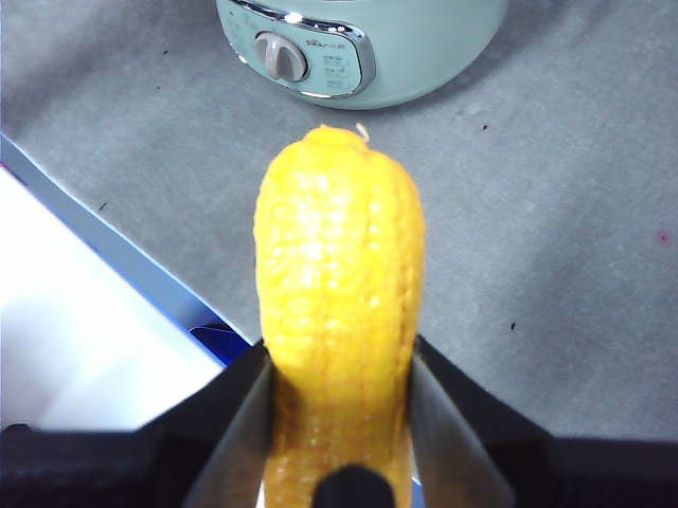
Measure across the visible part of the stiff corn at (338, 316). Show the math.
Real size ≈ 3.7 cm
Edge pixels: (261, 316), (417, 316)
Size in the image = 417 - 261 = 156 px
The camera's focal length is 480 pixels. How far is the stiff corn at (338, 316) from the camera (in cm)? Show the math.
Distance = focal length * real size / size in the image = 480 * 3.7 / 156 = 11.4 cm
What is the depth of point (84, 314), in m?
0.389
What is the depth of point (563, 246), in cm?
36.7
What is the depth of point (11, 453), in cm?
5.4
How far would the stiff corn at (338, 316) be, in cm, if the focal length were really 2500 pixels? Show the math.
Distance = focal length * real size / size in the image = 2500 * 3.7 / 156 = 59.3 cm
